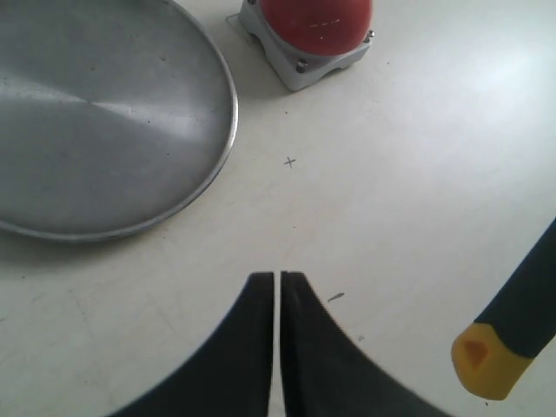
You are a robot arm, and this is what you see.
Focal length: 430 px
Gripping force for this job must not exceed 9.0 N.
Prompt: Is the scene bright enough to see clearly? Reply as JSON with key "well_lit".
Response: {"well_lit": true}

Prompt: Depth reading at the glossy red dome button @ (317, 17)? Use a full sentence.
Response: The glossy red dome button @ (317, 17) lies at roughly 30.9 centimeters from the camera.

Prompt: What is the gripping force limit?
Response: 9.0 N

Prompt: Judging from the image, how far is the surface at (164, 34) from the glossy red dome button @ (317, 17)? Use a full sentence.
Response: A string stretched from the surface at (164, 34) to the glossy red dome button @ (317, 17) would measure 11.5 centimeters.

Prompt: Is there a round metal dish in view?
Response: Yes, a grey one.

Prompt: how far away is the surface at (78, 382) from the camera in this shot
Use a full sentence.
Response: The surface at (78, 382) sits 24.0 centimeters from the camera.

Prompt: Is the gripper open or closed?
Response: The gripper is closed or very nearly closed.

